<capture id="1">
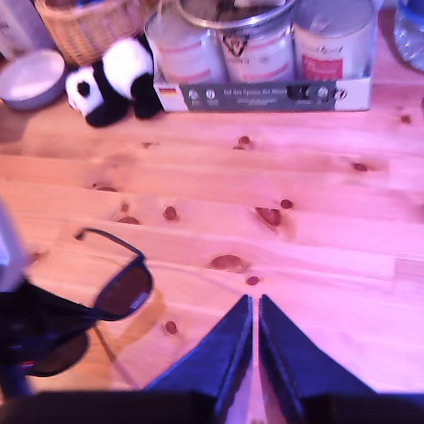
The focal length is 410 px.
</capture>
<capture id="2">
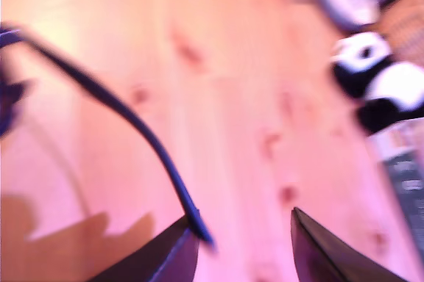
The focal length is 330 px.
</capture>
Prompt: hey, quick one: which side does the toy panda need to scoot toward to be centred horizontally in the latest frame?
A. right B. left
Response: B

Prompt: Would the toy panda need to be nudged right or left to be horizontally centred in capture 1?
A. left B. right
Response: B

